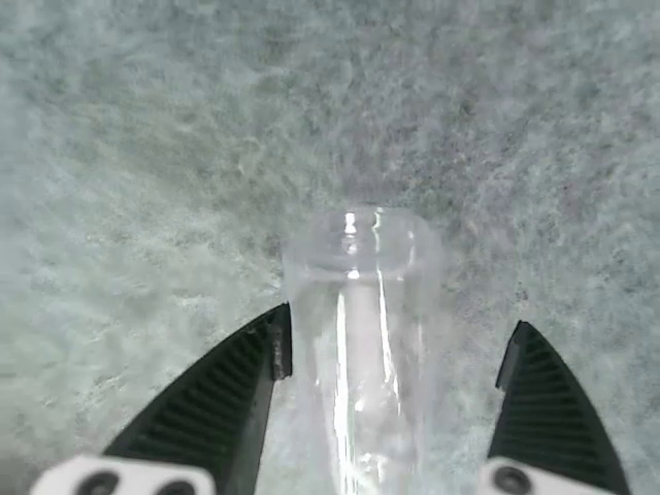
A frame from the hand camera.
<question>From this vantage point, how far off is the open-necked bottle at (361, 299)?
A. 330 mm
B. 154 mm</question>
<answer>B</answer>
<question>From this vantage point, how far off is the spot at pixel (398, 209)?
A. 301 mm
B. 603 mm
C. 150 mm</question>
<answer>C</answer>
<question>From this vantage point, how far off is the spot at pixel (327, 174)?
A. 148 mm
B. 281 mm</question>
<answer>A</answer>
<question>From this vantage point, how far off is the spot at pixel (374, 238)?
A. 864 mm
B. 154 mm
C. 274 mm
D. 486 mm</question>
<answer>B</answer>
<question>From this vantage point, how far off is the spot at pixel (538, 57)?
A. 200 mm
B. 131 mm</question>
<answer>B</answer>
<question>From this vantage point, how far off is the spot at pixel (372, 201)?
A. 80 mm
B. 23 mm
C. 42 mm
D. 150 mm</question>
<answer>D</answer>
